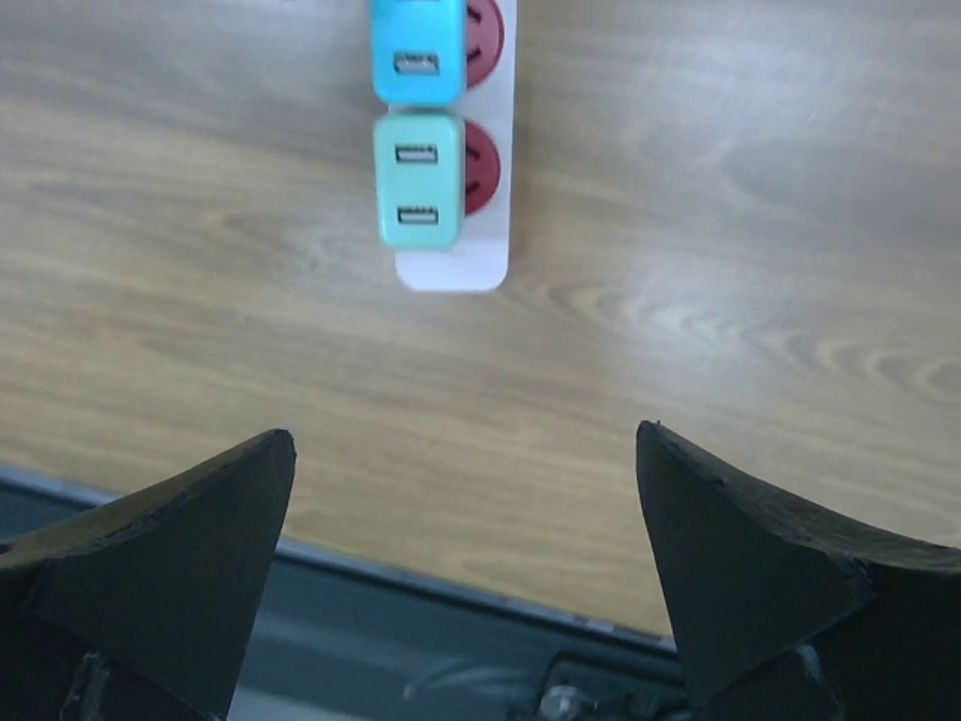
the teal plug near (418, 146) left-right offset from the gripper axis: 15mm left
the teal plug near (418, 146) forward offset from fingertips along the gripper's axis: 90mm
